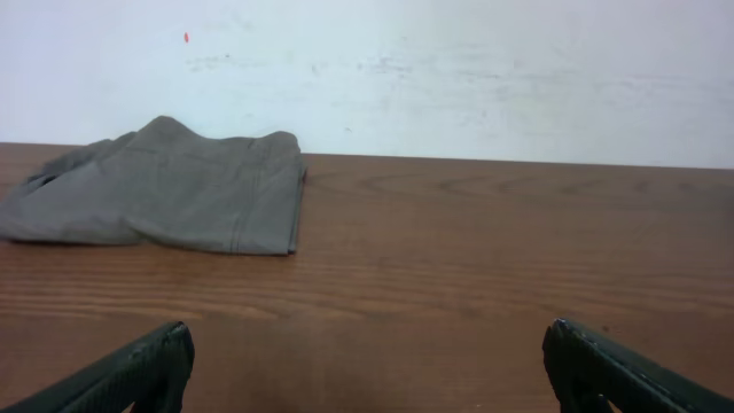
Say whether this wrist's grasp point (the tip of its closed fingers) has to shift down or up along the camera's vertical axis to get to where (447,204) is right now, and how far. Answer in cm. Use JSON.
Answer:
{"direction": "up", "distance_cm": 3.7}

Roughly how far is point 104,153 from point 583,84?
68.5 centimetres

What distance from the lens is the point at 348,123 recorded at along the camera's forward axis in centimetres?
57.6

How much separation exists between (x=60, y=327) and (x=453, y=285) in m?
0.330

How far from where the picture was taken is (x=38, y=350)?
268 millimetres

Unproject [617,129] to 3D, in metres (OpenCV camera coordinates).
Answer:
(0.416, -0.131, 0.619)

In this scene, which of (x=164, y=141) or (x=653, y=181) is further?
(x=653, y=181)

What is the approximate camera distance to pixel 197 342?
0.284m

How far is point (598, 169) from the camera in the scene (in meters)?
0.636

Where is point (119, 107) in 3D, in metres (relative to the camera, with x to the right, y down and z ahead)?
(-0.363, -0.145, 0.537)

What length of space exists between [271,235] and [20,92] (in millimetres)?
455

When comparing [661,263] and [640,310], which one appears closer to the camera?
[640,310]

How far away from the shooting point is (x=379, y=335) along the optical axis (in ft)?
0.993

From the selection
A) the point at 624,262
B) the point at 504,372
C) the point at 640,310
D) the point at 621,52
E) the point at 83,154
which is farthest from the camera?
the point at 621,52

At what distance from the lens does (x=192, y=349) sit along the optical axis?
0.097m

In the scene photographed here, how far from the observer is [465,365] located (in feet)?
0.932

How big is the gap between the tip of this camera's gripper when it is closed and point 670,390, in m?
0.061

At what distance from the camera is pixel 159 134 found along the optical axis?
0.487m

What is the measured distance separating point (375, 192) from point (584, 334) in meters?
0.431

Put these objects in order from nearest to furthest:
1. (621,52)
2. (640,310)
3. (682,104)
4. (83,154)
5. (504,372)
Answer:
1. (504,372)
2. (640,310)
3. (83,154)
4. (621,52)
5. (682,104)

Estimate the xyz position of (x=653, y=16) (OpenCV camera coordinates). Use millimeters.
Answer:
(410, -275, 533)

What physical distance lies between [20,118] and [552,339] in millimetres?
725

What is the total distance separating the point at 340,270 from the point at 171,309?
15.0 cm

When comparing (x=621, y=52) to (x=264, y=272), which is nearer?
(x=264, y=272)

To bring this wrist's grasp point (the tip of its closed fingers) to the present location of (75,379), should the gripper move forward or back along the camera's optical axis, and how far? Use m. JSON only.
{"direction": "back", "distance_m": 0.032}

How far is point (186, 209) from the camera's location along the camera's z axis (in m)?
0.399

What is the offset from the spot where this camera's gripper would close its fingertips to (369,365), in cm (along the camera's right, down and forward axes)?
(0.1, 8.5, 18.3)
